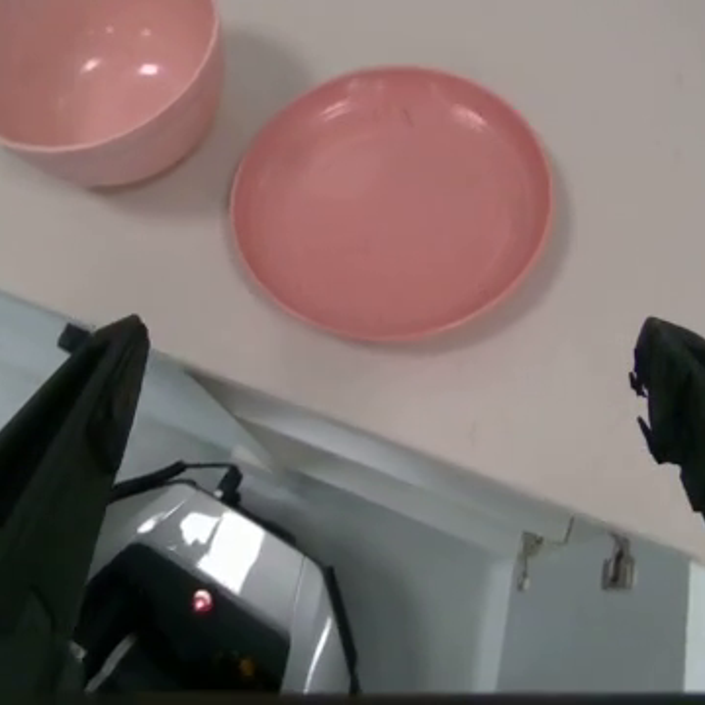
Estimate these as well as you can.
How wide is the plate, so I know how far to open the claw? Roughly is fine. 0.17 m
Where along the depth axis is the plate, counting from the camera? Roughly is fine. 0.36 m
